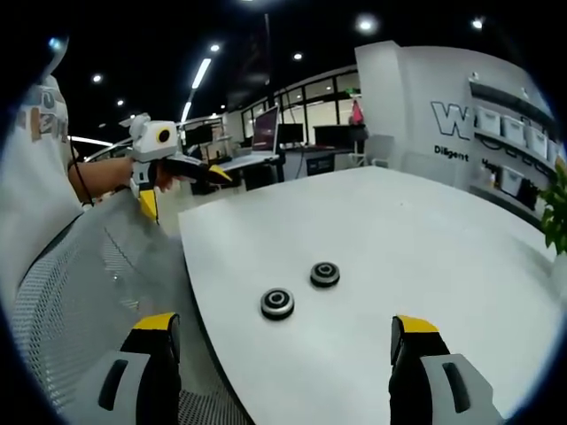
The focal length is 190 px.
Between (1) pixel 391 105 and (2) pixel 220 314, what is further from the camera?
(1) pixel 391 105

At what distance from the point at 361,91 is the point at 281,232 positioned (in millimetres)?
2608

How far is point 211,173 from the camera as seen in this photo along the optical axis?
0.908ft

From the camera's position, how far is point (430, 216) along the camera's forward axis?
41.7 centimetres

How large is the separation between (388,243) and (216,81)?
4130mm

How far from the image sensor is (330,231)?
0.391 metres

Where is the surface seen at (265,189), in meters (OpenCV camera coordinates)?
(-0.078, -0.129, 0.700)

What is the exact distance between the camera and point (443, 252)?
0.278m

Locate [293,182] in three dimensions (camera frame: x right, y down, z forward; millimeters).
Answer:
(32, -169, 761)

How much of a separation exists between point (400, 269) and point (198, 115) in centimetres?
540.0

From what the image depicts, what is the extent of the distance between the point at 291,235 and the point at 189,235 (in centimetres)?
25.8

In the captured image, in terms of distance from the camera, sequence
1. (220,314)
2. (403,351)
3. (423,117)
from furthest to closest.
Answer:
(423,117), (220,314), (403,351)

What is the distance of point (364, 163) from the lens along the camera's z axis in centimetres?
221.6

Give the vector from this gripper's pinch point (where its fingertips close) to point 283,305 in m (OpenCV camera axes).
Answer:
(-0.007, 0.035, 0.082)

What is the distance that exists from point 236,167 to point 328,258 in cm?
58.8

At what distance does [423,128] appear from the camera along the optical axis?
1501 mm

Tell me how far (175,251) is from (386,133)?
2460mm

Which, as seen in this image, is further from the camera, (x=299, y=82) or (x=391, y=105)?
(x=299, y=82)

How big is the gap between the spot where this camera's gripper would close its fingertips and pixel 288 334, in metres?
0.092

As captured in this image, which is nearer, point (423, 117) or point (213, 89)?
point (423, 117)

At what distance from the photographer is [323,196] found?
0.591m

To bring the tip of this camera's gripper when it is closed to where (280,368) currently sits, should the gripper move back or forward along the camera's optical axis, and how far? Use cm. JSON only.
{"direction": "forward", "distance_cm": 2.5}

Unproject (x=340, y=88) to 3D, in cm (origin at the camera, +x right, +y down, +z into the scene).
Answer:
(101.1, -250.9, 268.2)

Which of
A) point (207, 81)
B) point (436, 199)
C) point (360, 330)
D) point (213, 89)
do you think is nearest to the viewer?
point (360, 330)

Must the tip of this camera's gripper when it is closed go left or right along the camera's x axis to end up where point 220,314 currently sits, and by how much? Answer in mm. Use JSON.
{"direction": "left", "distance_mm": 91}

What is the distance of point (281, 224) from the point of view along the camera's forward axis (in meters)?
0.436

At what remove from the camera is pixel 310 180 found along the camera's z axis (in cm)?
78.6
